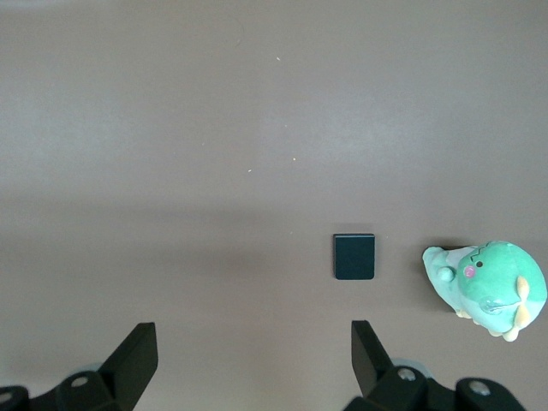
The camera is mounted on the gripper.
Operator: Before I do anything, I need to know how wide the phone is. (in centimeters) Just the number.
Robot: 7.4
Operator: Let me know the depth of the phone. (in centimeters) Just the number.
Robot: 60.0
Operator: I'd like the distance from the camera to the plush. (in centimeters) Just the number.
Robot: 43.5
